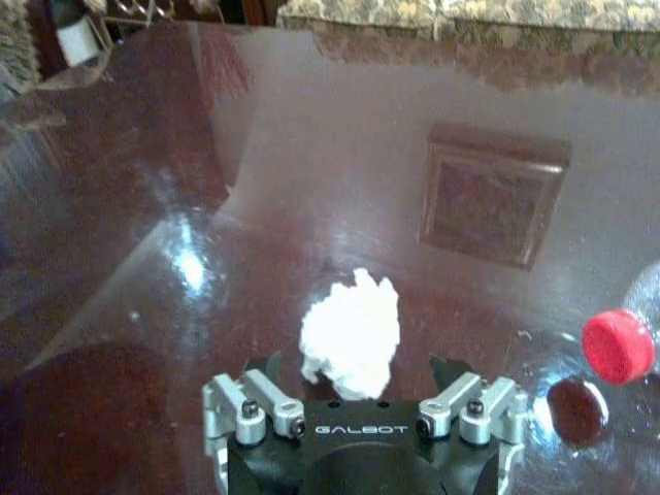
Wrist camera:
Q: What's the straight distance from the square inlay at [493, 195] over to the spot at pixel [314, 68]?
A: roughly 383 millimeters
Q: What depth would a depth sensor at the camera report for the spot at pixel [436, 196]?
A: 374 millimeters or so.
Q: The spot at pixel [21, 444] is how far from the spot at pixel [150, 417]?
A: ~89 millimeters
